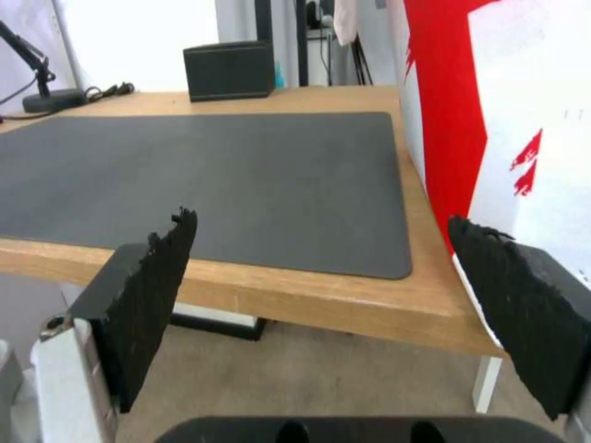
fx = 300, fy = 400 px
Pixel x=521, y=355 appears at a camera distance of 91 millimeters.
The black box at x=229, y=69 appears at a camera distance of 723 millimeters.
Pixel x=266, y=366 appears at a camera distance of 1137 millimeters.
